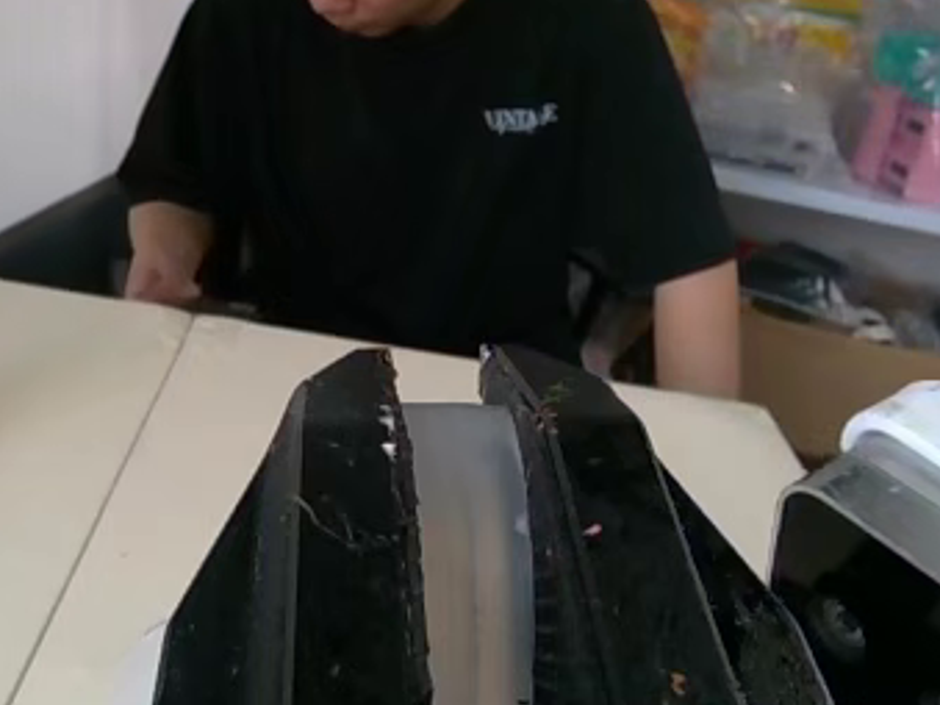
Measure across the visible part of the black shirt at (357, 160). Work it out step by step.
Real size ≈ 53.6 cm
Edges: (128, 193), (688, 114)
Apparent size = √((688 − 128)² + (193 − 114)²) = 566 px
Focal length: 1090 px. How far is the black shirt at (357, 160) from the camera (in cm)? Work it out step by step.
Distance = focal length × real size ÷ apparent size = 1090 × 53.6 ÷ 566 = 103.2 cm
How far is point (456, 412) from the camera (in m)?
0.09
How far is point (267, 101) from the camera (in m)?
1.01
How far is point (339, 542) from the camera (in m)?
0.07
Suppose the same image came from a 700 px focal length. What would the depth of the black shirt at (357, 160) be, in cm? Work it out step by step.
Distance = focal length × real size ÷ apparent size = 700 × 53.6 ÷ 566 = 66.3 cm
